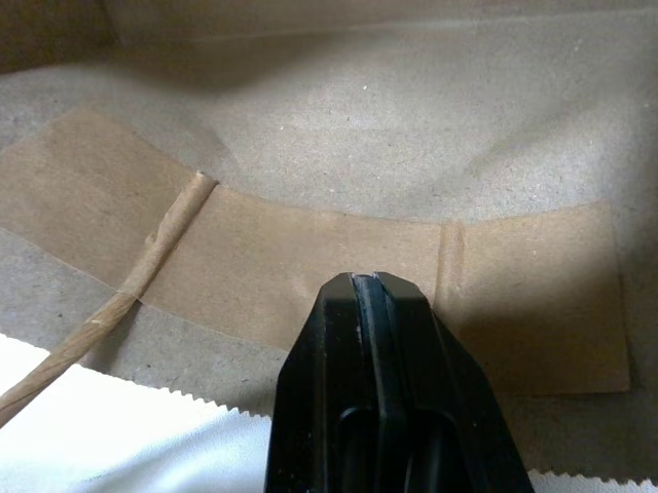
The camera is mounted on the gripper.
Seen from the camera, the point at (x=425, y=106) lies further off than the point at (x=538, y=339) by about fifty-five millimetres.
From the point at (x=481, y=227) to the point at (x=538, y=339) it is thirty-five millimetres.
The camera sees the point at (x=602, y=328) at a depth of eighty-seven millimetres.
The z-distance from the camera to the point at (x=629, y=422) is seventy-six millimetres.
